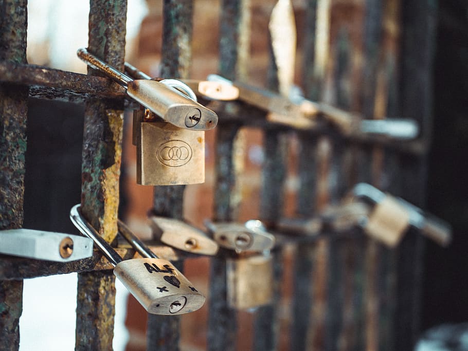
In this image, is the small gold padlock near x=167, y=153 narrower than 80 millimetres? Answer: Yep.
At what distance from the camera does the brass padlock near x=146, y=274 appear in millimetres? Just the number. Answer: 347
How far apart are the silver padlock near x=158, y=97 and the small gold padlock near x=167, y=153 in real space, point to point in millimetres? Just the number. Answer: 41
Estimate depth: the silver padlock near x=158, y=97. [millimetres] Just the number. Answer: 332
